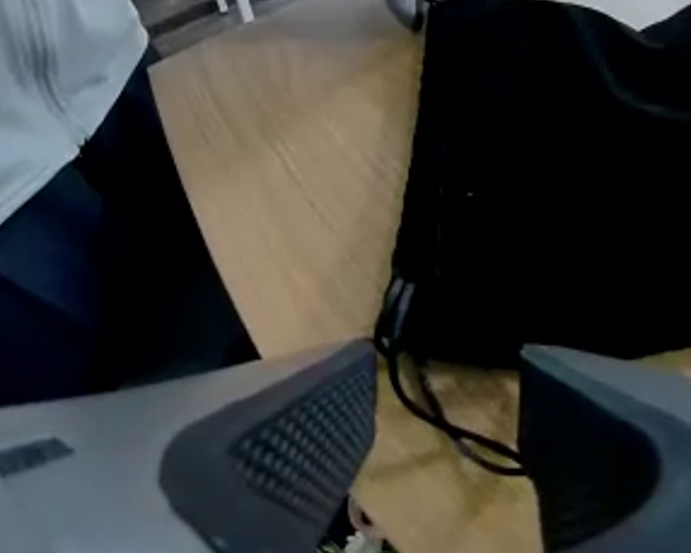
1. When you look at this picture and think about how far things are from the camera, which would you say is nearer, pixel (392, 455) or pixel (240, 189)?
pixel (392, 455)
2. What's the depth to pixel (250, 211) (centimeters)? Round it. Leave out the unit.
17
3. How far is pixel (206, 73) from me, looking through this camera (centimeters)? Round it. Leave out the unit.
24
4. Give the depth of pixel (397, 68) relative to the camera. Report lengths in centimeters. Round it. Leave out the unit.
20
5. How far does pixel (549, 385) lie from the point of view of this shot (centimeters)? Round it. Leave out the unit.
9
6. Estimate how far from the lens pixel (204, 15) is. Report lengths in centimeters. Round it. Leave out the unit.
219
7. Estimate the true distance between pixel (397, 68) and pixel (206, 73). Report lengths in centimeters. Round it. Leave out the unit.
14
